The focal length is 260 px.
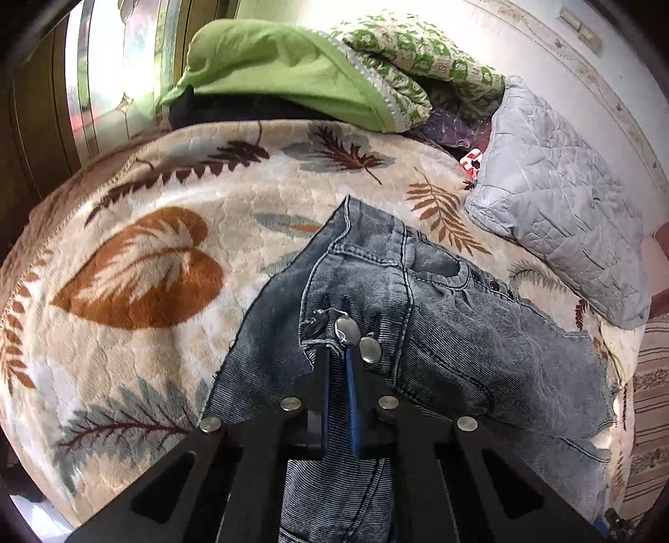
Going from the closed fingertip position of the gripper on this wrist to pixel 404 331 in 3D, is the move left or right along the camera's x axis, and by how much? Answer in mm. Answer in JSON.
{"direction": "right", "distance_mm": 43}

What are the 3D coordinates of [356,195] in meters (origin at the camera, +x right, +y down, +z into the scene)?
(0.028, -0.111, 0.294)

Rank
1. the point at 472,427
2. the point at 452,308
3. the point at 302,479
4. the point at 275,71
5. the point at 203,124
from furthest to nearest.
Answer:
the point at 275,71 → the point at 203,124 → the point at 452,308 → the point at 302,479 → the point at 472,427

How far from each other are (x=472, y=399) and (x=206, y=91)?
1.544 ft

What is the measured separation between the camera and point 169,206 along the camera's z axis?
182mm

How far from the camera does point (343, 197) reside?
286mm

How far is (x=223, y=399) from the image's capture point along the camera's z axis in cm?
13.2

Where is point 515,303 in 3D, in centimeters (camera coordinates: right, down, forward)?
(21.9, 1.9, 25.3)

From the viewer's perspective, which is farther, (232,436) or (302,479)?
(302,479)

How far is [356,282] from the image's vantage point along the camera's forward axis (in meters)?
0.178

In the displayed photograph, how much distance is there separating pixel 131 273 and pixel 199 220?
0.241 feet

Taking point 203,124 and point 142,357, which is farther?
point 203,124

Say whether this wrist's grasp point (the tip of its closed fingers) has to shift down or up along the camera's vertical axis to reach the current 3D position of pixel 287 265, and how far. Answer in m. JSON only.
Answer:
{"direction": "up", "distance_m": 0.053}

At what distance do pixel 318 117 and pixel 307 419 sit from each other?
0.380 meters

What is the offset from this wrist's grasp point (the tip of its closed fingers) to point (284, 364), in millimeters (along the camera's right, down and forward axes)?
(-30, 12, 21)

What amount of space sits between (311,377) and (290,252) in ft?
0.461

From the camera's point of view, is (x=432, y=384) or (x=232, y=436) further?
(x=432, y=384)

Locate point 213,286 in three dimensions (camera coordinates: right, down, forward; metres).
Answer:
(-0.089, -0.001, 0.176)

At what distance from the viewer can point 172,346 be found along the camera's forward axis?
0.141m

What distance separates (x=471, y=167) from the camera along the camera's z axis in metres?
0.451

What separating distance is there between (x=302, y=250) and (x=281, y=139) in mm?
181

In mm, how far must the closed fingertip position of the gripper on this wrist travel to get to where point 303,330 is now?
31

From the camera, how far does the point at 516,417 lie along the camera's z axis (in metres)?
0.136

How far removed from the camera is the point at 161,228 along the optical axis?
0.549ft

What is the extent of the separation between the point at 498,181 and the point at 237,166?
0.392 metres

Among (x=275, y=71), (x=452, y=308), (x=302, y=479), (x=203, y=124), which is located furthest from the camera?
(x=275, y=71)

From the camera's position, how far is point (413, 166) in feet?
1.240
